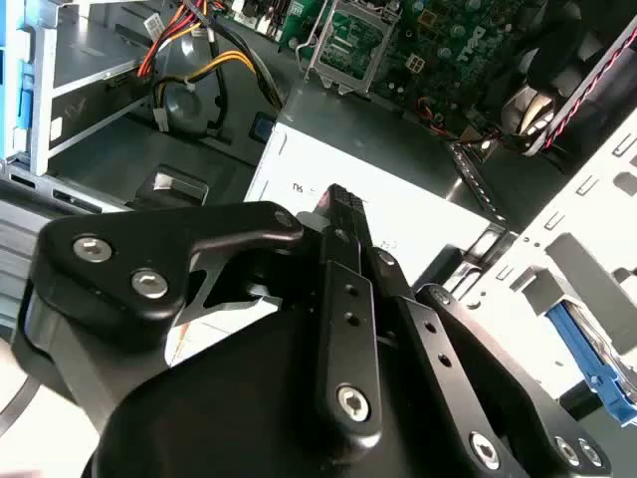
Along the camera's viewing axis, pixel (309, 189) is 21.2 cm out.
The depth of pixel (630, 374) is 32.7 cm.
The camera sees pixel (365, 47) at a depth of 29.0 cm.
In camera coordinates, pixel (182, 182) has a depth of 21.9 cm.
